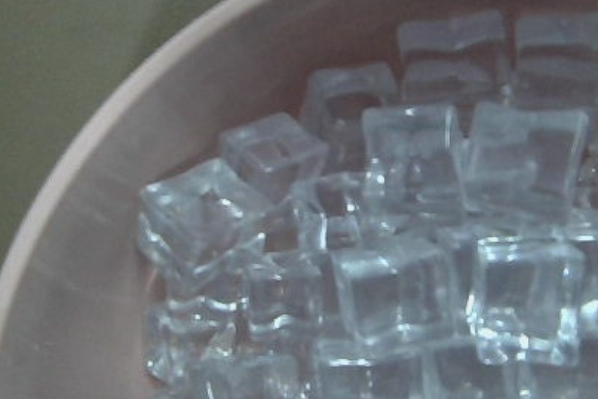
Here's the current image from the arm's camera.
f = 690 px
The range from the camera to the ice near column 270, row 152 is 17.2 cm.
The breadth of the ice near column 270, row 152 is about 2.1 cm.
